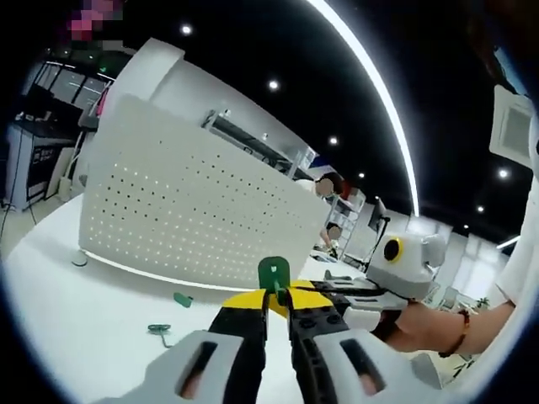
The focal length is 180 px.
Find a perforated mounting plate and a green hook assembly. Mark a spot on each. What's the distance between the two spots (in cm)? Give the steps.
Perforated mounting plate: pixel (185, 211), depth ~ 36.0 cm
Green hook assembly: pixel (274, 274), depth ~ 13.1 cm
Offset in the image plane ~ 20.0 cm
Depth offset = 36.0 - 13.1 = 22.9 cm
Straight-line distance = sqrt(offset in the image plane**2 + depth offset**2) = sqrt(20.0**2 + 22.9**2) = 30.4 cm
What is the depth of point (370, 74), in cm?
118.5
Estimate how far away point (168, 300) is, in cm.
30.0
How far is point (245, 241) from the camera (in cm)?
47.0
